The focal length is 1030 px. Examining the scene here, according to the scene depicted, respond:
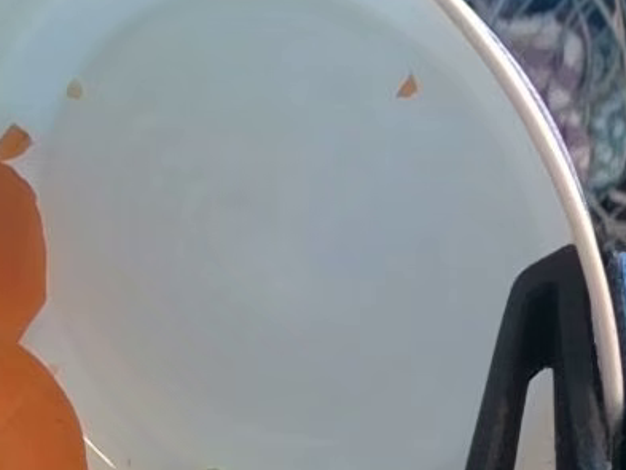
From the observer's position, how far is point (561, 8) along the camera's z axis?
3.004ft

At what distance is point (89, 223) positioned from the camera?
0.19 metres

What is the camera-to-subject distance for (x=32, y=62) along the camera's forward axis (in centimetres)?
17.4

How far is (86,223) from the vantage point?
18.8 centimetres

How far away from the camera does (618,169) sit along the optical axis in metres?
0.95

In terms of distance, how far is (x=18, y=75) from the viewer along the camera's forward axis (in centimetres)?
17.6

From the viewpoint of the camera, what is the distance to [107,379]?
0.20 m

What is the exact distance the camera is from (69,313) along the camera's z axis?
0.641ft
